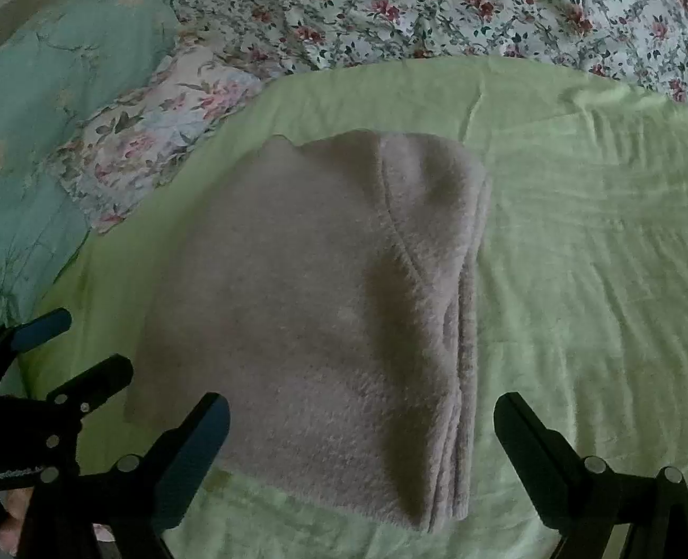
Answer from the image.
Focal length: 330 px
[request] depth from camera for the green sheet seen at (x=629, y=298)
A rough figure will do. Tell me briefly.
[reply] 17 centimetres or so.
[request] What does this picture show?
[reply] A folded, fuzzy greyish-brown cloth lies on a light green sheet, with floral fabrics behind it and black gripper jaws at the lower edges.
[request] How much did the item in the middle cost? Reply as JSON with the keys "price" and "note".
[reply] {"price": null, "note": "The price can't be told from the photo."}
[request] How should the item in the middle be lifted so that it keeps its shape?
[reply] Support it from underneath or grip all its layers together so it doesn't unfold.
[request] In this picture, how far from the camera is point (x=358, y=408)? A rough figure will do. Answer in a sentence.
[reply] Its depth is about 15 centimetres.
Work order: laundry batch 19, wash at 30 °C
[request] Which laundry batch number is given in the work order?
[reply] The work order gives laundry batch 19.
